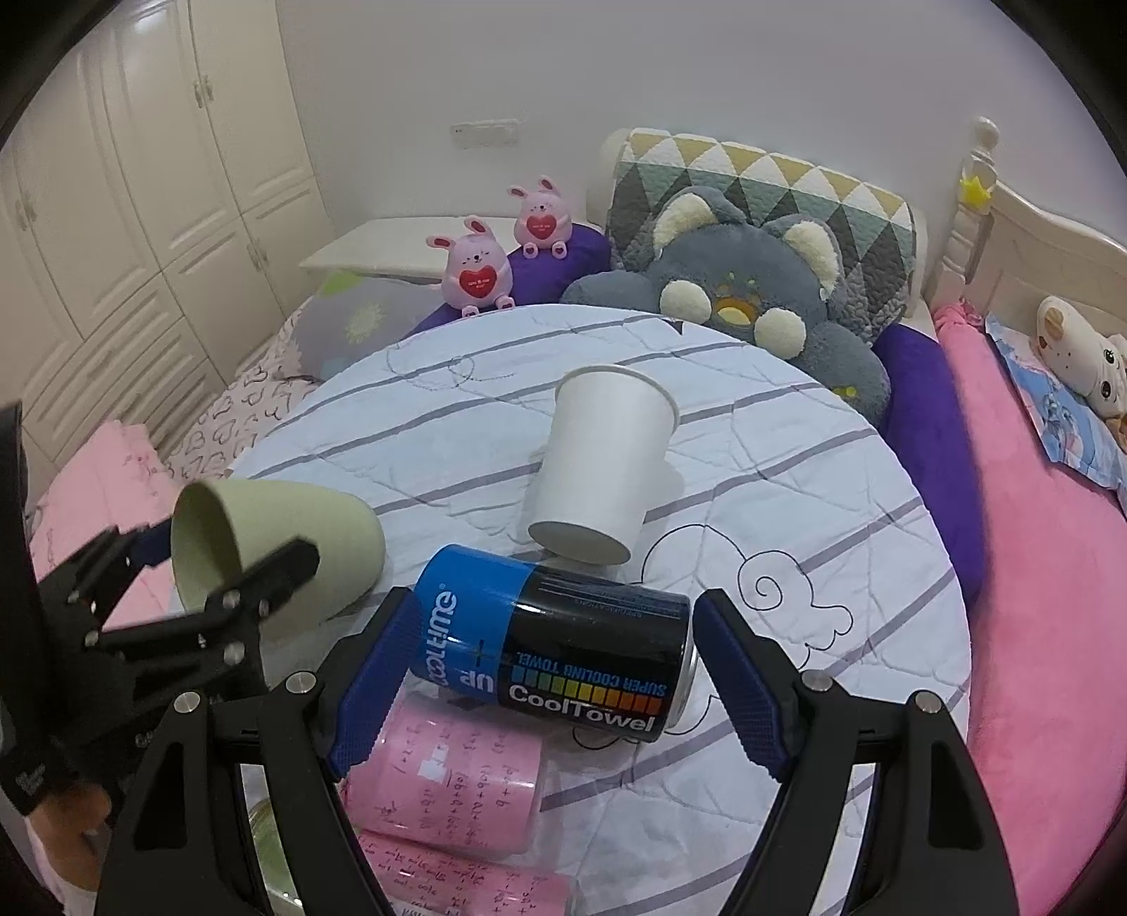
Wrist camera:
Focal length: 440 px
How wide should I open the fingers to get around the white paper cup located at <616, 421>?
5.9 centimeters.
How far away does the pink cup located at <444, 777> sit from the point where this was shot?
12.1 centimeters.
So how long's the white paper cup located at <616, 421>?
10.1 centimeters.
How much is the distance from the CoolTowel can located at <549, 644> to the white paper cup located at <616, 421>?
11.1 centimeters.
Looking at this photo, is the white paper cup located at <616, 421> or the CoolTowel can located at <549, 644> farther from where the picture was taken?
The white paper cup.
